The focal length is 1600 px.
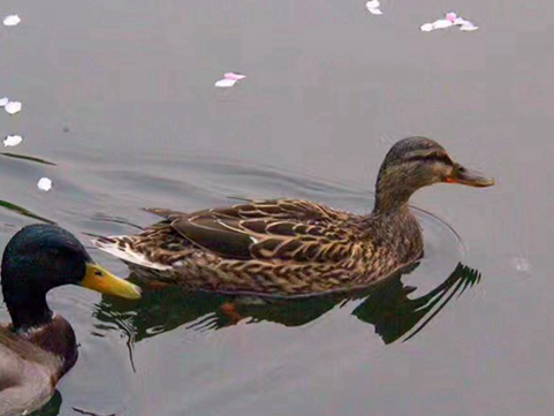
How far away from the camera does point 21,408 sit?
25.7 ft

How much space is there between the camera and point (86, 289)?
29.4 ft

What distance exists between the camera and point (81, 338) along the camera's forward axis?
8.61 meters

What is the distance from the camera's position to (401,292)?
30.8 ft

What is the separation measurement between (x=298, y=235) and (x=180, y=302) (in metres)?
0.77

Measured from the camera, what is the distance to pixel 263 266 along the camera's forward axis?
8998 mm

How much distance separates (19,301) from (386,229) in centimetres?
239

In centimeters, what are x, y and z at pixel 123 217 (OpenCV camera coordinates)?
(-92, 5, 965)

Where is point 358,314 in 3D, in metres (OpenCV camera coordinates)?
(0.46, 0.60, 9.14)

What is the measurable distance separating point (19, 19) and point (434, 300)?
3.74m

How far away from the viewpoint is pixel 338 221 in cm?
930

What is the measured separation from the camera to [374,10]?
38.0 ft

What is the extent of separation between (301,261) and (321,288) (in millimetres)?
238

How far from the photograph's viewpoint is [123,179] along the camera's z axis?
32.3 ft

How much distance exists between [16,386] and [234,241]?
68.0 inches

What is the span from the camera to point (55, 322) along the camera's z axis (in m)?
8.23

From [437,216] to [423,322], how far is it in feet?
3.62

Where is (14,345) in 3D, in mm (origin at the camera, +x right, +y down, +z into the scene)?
(-1307, 682, 7904)
